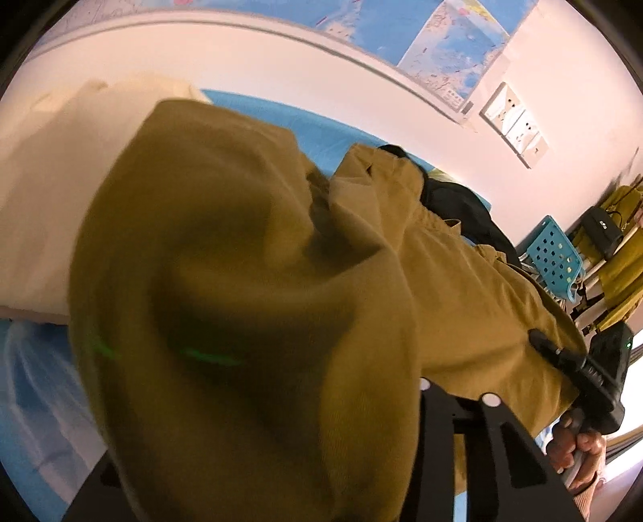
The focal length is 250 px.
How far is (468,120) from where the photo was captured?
0.950 ft

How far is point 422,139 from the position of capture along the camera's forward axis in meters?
0.317

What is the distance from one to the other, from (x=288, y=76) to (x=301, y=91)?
1.03 inches

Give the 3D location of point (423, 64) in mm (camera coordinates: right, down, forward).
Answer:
(132, -255, 214)

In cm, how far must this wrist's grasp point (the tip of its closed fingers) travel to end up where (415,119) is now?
31.7

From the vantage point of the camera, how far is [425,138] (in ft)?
1.040

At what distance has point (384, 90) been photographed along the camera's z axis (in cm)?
24.7

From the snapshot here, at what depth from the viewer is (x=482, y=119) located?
0.289 m

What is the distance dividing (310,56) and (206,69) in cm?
11.4

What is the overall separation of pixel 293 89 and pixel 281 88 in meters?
0.014

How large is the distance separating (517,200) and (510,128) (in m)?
0.259

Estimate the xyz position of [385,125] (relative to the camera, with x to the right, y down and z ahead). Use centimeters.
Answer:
(9.0, -19.4, 29.3)

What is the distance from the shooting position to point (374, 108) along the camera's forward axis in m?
0.269

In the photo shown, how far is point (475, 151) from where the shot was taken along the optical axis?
343mm

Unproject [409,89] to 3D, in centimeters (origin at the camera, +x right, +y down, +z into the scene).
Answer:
(11.6, -23.0, 24.7)

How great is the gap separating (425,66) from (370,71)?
3.05 inches

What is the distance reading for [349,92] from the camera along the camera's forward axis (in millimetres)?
246

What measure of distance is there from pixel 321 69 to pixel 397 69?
0.315 feet

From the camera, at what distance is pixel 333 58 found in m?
0.204
